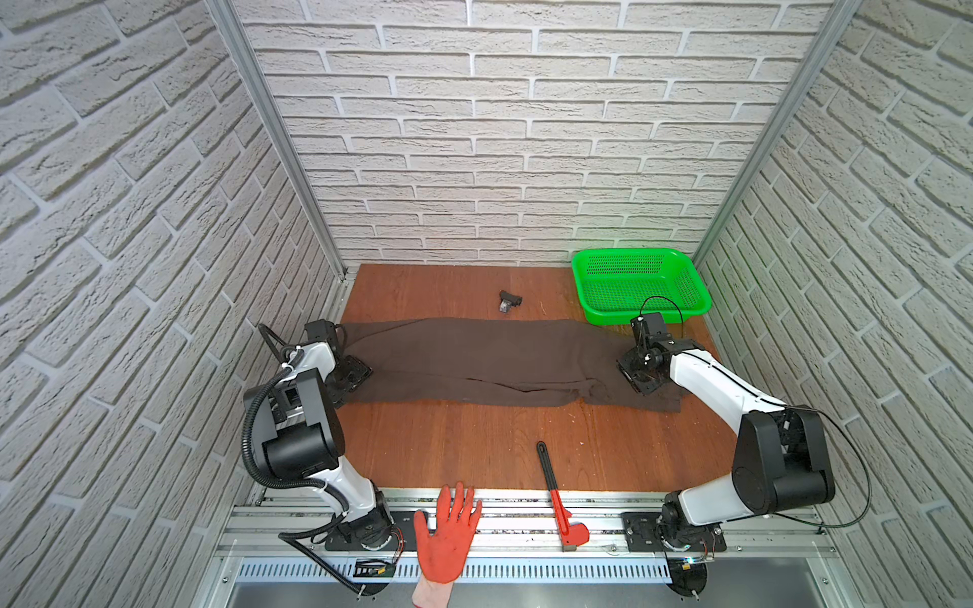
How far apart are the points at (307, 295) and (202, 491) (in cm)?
54.5
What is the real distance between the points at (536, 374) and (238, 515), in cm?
72.7
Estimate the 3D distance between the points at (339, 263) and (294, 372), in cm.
77.9
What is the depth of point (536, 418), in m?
0.921
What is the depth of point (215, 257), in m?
0.712
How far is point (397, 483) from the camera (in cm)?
82.0
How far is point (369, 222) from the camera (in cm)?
113.8
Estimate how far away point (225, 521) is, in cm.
75.4
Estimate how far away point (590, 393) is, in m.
0.930
